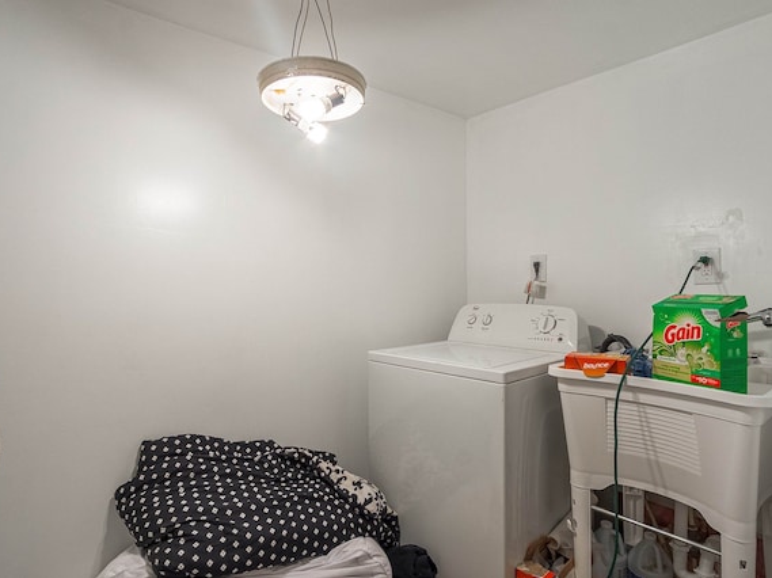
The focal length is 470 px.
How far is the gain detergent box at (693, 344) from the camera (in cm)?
109.9
